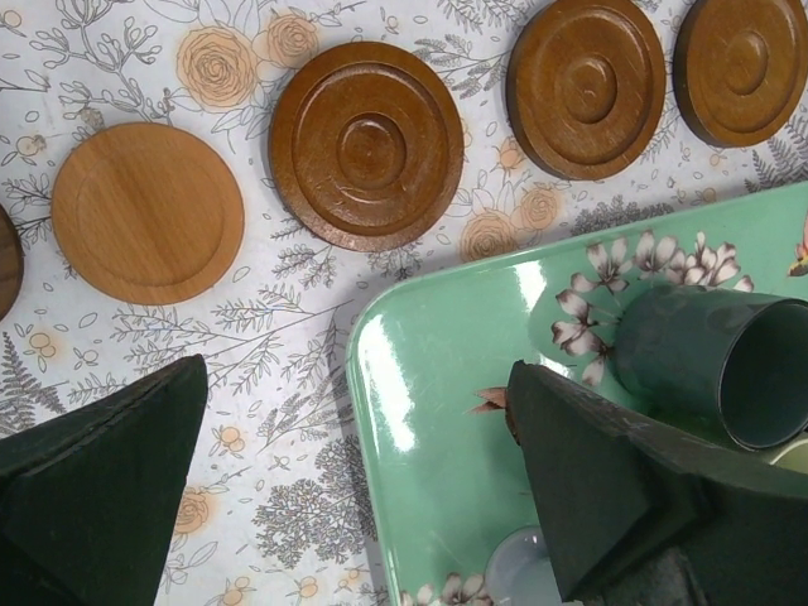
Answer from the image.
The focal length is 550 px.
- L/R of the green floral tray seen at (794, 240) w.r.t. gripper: right
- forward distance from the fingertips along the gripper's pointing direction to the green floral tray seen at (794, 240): 22.4 cm
